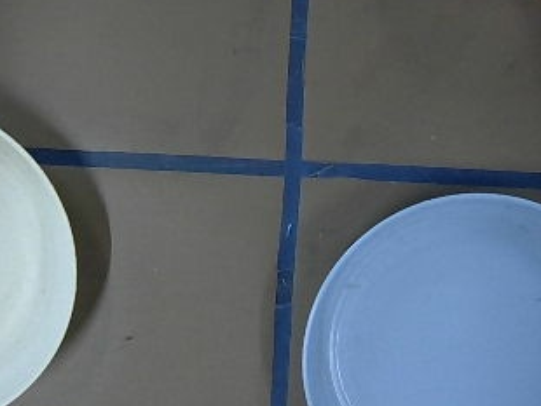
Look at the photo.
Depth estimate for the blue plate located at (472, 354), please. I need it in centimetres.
About 49.9 cm

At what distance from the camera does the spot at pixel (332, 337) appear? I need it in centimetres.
About 49.3 cm

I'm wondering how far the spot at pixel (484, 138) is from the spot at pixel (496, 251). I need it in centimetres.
About 6.8 cm

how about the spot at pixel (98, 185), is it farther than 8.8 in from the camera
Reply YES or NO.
YES

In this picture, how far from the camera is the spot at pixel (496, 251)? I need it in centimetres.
About 48.5 cm

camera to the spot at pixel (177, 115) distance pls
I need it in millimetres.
About 476 mm

